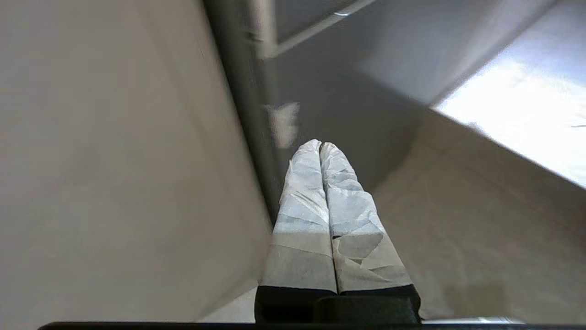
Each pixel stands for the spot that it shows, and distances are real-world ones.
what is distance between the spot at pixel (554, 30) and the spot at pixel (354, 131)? ~171.4cm
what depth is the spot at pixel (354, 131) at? ~69.8cm
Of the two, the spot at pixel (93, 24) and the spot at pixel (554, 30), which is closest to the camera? the spot at pixel (93, 24)
